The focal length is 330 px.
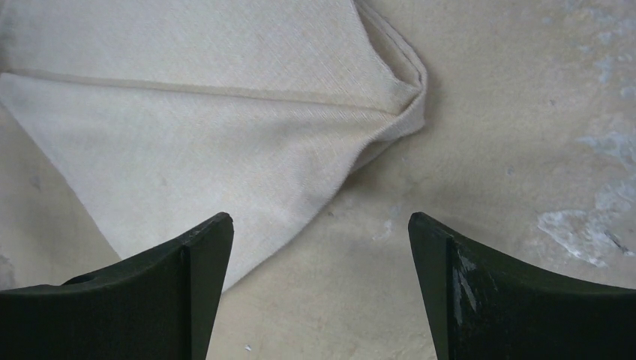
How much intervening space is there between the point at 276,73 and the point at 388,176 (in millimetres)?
82

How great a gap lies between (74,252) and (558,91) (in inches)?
15.56

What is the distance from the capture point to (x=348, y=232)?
186 millimetres

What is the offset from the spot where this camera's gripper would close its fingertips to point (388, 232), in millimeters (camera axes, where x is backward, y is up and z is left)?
(-27, -10, -36)

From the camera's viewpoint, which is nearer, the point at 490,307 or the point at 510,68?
the point at 490,307

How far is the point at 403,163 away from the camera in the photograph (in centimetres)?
16.3

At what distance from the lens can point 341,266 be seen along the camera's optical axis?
194mm

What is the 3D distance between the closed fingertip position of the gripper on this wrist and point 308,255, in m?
0.059

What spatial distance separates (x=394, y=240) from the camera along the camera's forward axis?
176mm

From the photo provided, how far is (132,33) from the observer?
0.208m

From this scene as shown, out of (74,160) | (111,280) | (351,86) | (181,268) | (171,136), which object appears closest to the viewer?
(111,280)

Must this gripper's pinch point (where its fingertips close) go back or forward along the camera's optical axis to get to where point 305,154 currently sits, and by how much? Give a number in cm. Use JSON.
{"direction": "forward", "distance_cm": 3.3}

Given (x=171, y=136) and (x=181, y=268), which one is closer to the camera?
(x=181, y=268)

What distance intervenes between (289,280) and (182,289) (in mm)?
122

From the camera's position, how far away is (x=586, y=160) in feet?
0.434

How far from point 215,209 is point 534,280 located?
191mm

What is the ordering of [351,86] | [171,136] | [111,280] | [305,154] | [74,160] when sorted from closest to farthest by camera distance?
[111,280] → [351,86] → [305,154] → [171,136] → [74,160]

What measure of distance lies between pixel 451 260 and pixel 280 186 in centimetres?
11.6

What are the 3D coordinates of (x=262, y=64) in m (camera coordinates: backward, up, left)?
(-0.178, 0.066, 0.034)

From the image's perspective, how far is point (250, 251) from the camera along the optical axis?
0.219 m

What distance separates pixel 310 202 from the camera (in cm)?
19.0

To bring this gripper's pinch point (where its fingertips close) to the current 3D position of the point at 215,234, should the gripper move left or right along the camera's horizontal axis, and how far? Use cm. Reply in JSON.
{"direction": "left", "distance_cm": 4.0}

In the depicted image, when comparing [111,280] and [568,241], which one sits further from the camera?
[568,241]

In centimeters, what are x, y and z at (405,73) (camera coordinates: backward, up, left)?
(-15.1, 5.2, -3.8)

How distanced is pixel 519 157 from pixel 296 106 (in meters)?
0.111

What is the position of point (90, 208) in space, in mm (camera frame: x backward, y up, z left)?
(-280, -20, 203)

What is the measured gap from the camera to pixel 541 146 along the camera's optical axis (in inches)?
5.41
